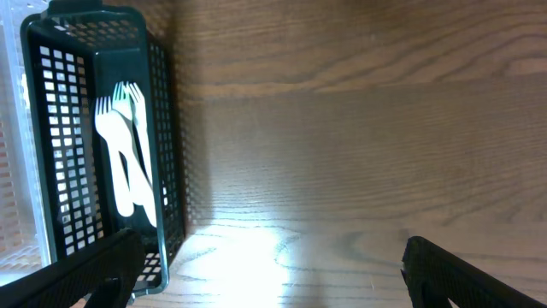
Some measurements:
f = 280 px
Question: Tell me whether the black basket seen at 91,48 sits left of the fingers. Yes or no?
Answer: Yes.

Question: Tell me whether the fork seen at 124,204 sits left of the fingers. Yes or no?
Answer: Yes.

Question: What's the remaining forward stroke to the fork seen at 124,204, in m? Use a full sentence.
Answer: Ignoring sideways offset, the fork seen at 124,204 is ahead of the fingertips along the approach axis by 0.229 m.

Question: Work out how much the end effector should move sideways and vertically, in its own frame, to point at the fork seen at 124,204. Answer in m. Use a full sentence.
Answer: The sideways and vertical offset from the gripper's axis to the fork seen at 124,204 is 0.195 m to the left and 0.142 m down.

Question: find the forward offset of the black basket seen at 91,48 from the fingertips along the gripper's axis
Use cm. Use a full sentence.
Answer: Along where the gripper points, the separation between its tips and the black basket seen at 91,48 is 28.6 cm.

